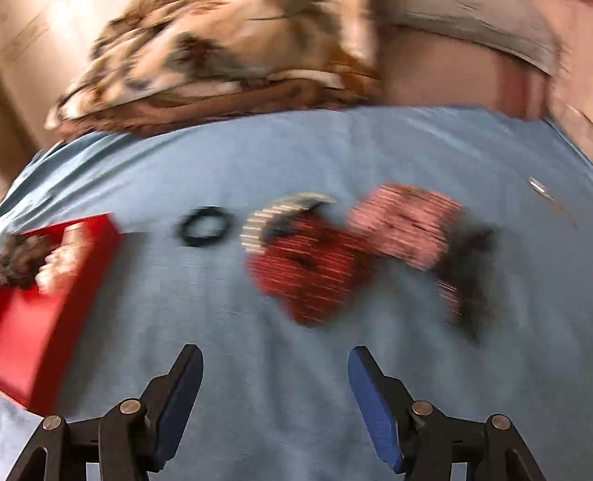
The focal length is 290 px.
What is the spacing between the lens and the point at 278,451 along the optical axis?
143mm

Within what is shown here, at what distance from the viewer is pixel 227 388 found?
0.581ft

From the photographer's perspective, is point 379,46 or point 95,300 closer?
point 95,300

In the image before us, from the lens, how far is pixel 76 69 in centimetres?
68.2

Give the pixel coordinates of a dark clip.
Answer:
[467,270]

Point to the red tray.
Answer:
(27,340)

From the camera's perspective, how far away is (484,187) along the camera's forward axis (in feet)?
0.921

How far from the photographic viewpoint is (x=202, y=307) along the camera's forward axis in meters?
0.226

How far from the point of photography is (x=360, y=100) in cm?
45.5

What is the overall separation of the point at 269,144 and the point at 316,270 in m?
0.251

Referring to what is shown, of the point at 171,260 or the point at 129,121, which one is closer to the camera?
the point at 171,260

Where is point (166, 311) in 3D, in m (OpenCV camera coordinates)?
(-0.114, 0.060, 0.227)

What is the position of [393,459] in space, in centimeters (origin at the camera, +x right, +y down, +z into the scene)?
(2.8, 5.7, 5.7)

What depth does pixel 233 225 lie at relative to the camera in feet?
0.942

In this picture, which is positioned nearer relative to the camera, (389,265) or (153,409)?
(153,409)

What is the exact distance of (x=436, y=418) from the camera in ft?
0.210

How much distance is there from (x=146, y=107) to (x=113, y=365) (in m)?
0.507

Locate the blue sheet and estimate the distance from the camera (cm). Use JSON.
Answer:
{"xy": [280, 420], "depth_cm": 15.9}

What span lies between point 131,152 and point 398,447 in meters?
0.585
